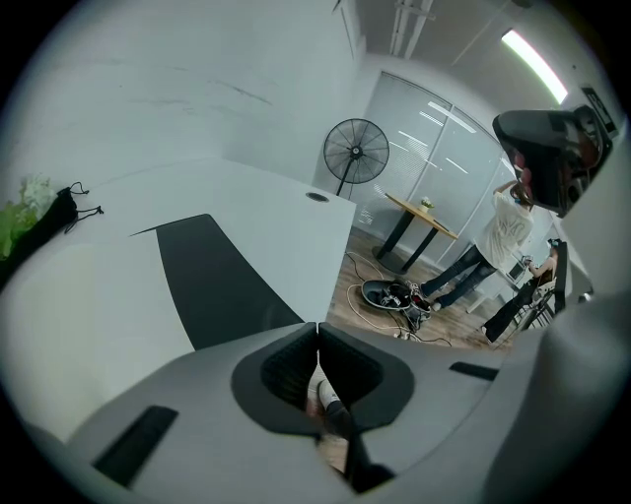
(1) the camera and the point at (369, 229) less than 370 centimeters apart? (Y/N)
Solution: Y
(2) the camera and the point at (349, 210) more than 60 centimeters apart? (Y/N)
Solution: N
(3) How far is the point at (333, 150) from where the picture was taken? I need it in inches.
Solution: approx. 62.0 inches
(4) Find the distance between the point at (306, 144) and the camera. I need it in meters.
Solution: approx. 1.176 meters
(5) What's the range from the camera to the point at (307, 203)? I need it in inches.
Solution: approx. 13.3 inches
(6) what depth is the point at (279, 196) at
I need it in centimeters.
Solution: approx. 32.6 centimeters
